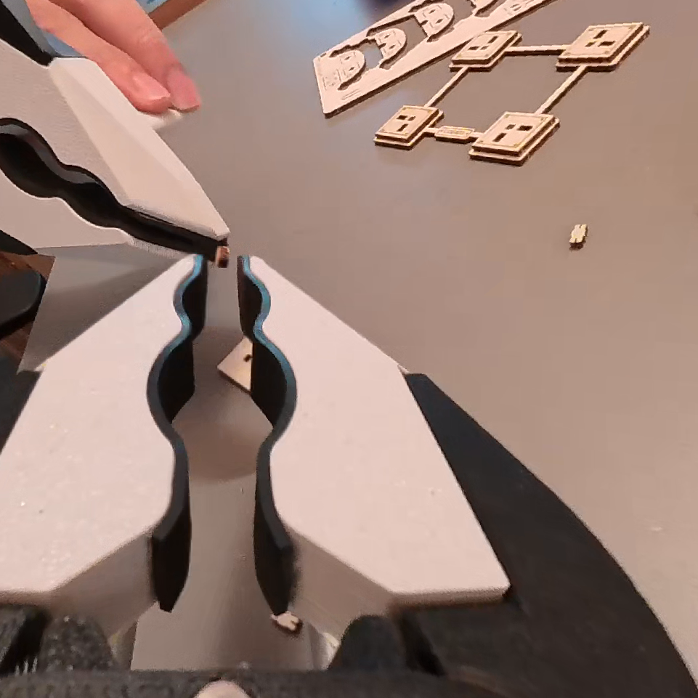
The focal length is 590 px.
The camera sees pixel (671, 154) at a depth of 22.1 centimeters.
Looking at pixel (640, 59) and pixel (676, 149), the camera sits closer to pixel (676, 149).
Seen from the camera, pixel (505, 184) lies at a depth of 24.4 centimeters.
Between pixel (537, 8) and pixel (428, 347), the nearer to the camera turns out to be pixel (428, 347).
